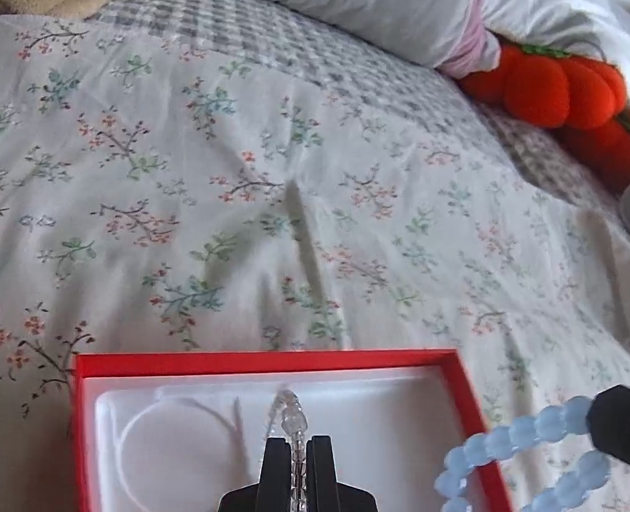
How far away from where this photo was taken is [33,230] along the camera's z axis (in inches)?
9.23

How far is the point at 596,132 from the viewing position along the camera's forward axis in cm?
73.7

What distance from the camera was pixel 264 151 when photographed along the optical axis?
38.1 centimetres

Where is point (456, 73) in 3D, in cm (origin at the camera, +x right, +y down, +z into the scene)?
(24.6, -32.9, 74.0)

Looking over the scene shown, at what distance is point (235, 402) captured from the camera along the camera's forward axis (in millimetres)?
184

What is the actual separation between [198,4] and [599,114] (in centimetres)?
69.3

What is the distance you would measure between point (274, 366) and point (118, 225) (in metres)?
0.153

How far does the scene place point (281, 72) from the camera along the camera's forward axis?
1.331 feet

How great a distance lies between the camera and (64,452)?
16.6 centimetres

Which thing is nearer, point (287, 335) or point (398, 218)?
point (287, 335)

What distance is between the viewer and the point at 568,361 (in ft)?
1.196

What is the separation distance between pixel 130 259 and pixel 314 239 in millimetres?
132

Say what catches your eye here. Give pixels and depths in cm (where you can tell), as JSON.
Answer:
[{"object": "red box", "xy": [266, 363], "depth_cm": 18.5}, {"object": "clear bead bracelet", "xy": [291, 423]}]

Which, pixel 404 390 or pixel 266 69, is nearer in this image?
pixel 404 390

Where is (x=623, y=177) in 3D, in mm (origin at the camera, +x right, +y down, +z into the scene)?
(580, -171, 717)

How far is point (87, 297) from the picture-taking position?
0.221m

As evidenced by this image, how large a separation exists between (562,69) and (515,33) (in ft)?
0.372

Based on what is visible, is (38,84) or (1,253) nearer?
(1,253)
